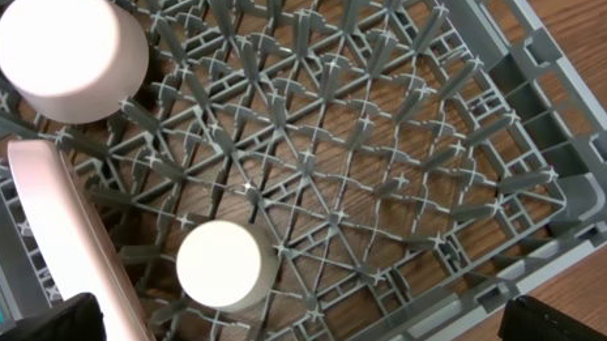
The sideways correction needed to align the end effector with the grey dish rack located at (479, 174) is 160 mm right.
From where the picture was taken, the grey dish rack is about 388 mm away.
